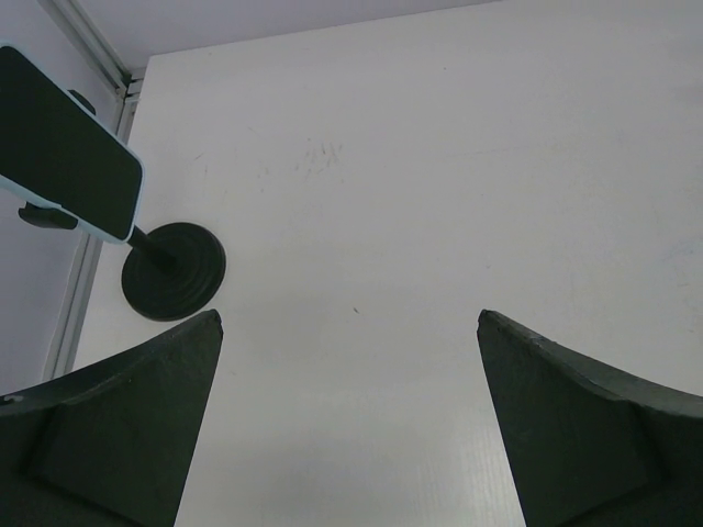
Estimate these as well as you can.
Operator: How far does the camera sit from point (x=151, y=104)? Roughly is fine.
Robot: About 60cm
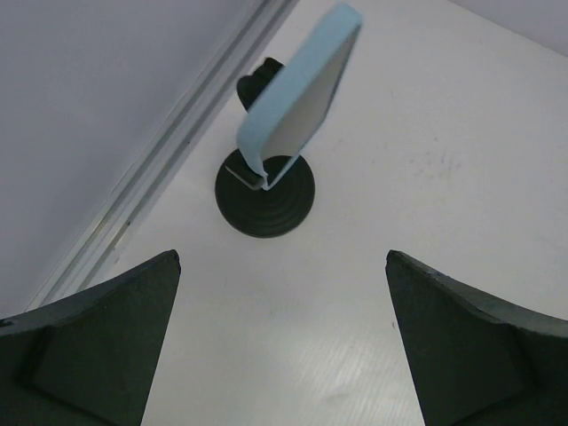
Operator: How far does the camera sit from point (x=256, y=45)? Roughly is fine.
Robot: About 48cm
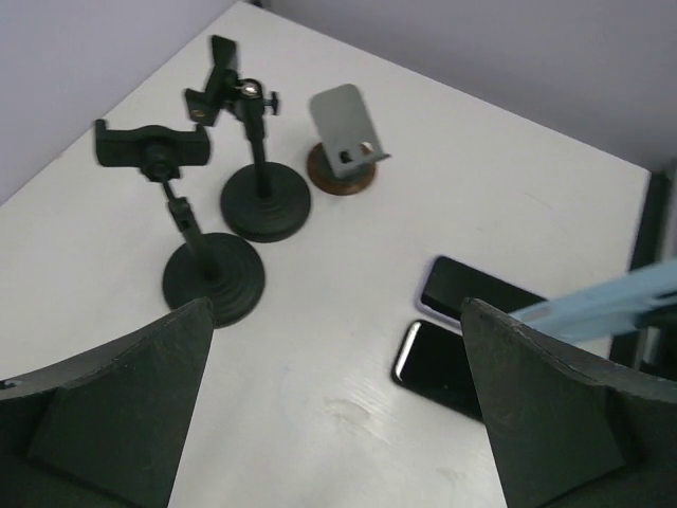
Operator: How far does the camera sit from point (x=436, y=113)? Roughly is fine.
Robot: About 61cm
